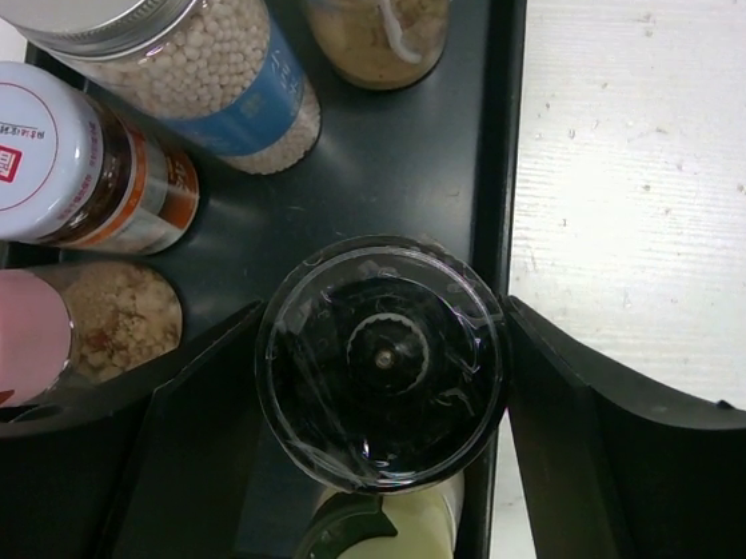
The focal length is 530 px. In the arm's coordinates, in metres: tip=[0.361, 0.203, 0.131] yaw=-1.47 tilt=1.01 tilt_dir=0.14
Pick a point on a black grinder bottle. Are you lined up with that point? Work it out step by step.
Black grinder bottle: at (381, 359)
Spot straight below the gripper: (385, 311)
Offset right in the picture ≈ 0.002 m
Offset up in the picture ≈ -0.011 m
Picture right, in the arm's axes = (cos(yaw), sin(yaw)) = (cos(-1.47), sin(-1.47)) = (0.101, -0.995)
Picture up, in the arm's axes = (-sin(yaw), cos(yaw)) = (0.995, 0.101)
Move = offset right * picture right + offset up * picture up = 0.002 * (0.101, -0.995) + (-0.011) * (0.995, 0.101) = (-0.011, -0.003) m
Goal = tip + move = (0.361, 0.203) + (-0.011, -0.003) = (0.350, 0.200) m
Length of the move = sqrt((-0.011)^2 + (-0.003)^2) = 0.011 m
Lined up (within 0.02 m)? 0.011 < 0.02, so yes
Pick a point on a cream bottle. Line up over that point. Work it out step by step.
Cream bottle: at (381, 531)
Spot straight below the gripper: (385, 311)
Offset right in the picture ≈ -0.002 m
Offset up in the picture ≈ -0.062 m
Picture right, in the arm's axes = (cos(yaw), sin(yaw)) = (cos(-1.47), sin(-1.47)) = (0.101, -0.995)
Picture up, in the arm's axes = (-sin(yaw), cos(yaw)) = (0.995, 0.101)
Move = offset right * picture right + offset up * picture up = -0.002 * (0.101, -0.995) + (-0.062) * (0.995, 0.101) = (-0.062, -0.004) m
Goal = tip + move = (0.361, 0.203) + (-0.062, -0.004) = (0.299, 0.199) m
Length of the move = sqrt((-0.062)^2 + (-0.004)^2) = 0.062 m
Lined up already (within 0.02 m)? 0.062 >= 0.02, so no
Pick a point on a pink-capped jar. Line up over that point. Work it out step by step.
Pink-capped jar: at (14, 332)
Spot straight below the gripper: (385, 311)
Offset right in the picture ≈ -0.117 m
Offset up in the picture ≈ -0.005 m
Picture right, in the arm's axes = (cos(yaw), sin(yaw)) = (cos(-1.47), sin(-1.47)) = (0.101, -0.995)
Picture up, in the arm's axes = (-sin(yaw), cos(yaw)) = (0.995, 0.101)
Move = offset right * picture right + offset up * picture up = -0.117 * (0.101, -0.995) + (-0.005) * (0.995, 0.101) = (-0.017, 0.116) m
Goal = tip + move = (0.361, 0.203) + (-0.017, 0.116) = (0.344, 0.319) m
Length of the move = sqrt((-0.017)^2 + 0.116^2) = 0.117 m
Lined up already (within 0.02 m)? 0.117 >= 0.02, so no
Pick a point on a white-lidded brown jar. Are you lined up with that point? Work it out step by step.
White-lidded brown jar: at (34, 159)
Spot straight below the gripper: (385, 311)
Offset right in the picture ≈ -0.118 m
Offset up in the picture ≈ 0.051 m
Picture right, in the arm's axes = (cos(yaw), sin(yaw)) = (cos(-1.47), sin(-1.47)) = (0.101, -0.995)
Picture up, in the arm's axes = (-sin(yaw), cos(yaw)) = (0.995, 0.101)
Move = offset right * picture right + offset up * picture up = -0.118 * (0.101, -0.995) + 0.051 * (0.995, 0.101) = (0.039, 0.123) m
Goal = tip + move = (0.361, 0.203) + (0.039, 0.123) = (0.400, 0.326) m
Length of the move = sqrt(0.039^2 + 0.123^2) = 0.129 m
Lined up (within 0.02 m)? 0.129 >= 0.02, so no
